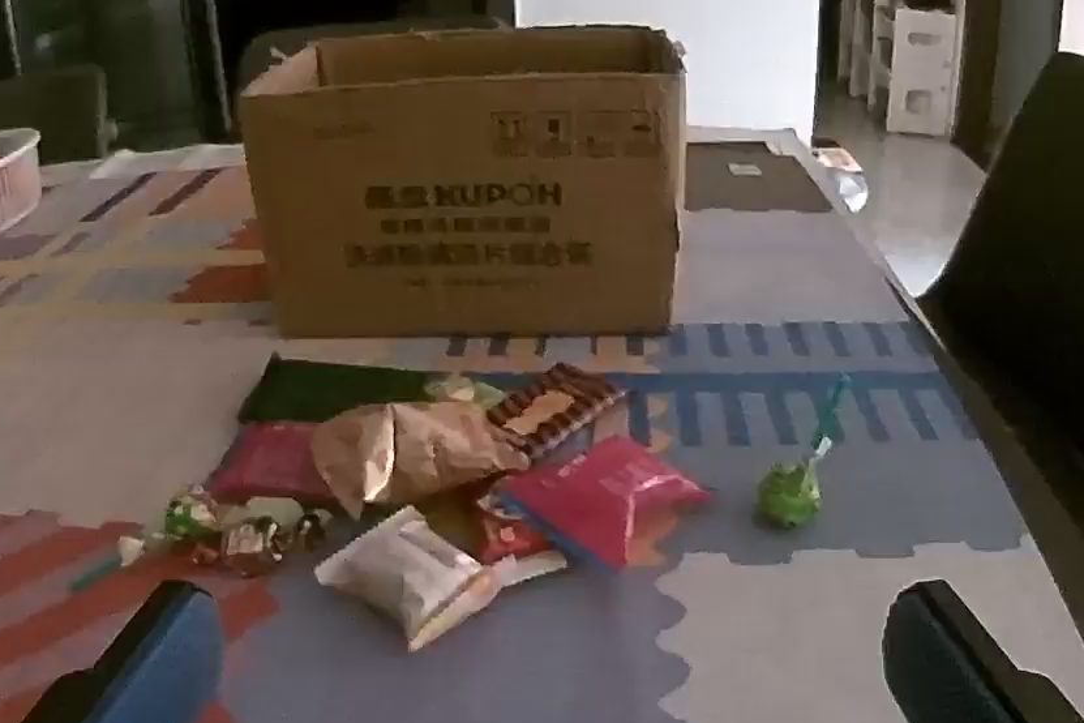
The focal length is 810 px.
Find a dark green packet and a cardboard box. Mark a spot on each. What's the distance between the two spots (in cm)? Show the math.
Dark green packet: pixel (307, 392), depth ≈ 39.2 cm
Cardboard box: pixel (437, 179), depth ≈ 40.3 cm
Gap in the image plane ≈ 12.6 cm
Depth gap = 40.3 − 39.2 = 1.1 cm
Distance = √(gap in the image plane² + depth gap²) = √(12.6² + 1.1²) = 12.6 cm
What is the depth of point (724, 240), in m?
0.57
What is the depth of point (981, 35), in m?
3.11
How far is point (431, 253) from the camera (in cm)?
42.7
